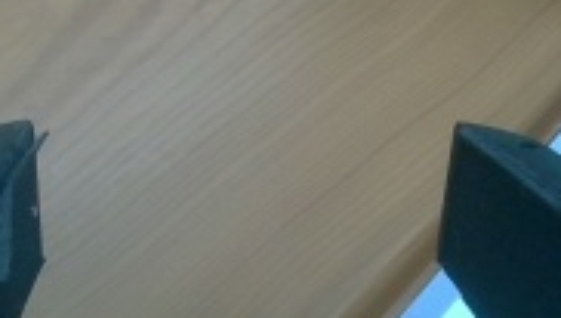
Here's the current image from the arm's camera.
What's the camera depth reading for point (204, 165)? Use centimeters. 17.2
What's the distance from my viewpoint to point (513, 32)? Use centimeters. 22.0
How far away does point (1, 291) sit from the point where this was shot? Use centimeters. 8.1
